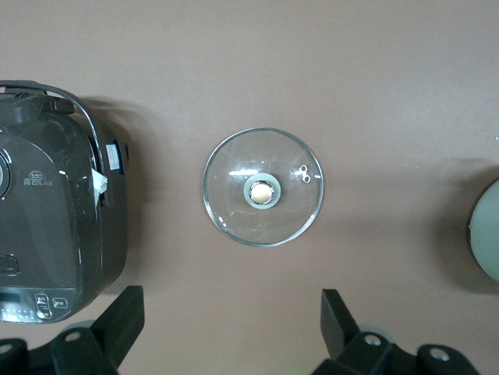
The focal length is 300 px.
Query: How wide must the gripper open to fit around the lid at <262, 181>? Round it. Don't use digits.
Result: twenty-four centimetres
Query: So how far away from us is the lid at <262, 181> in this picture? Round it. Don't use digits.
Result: fifty-six centimetres
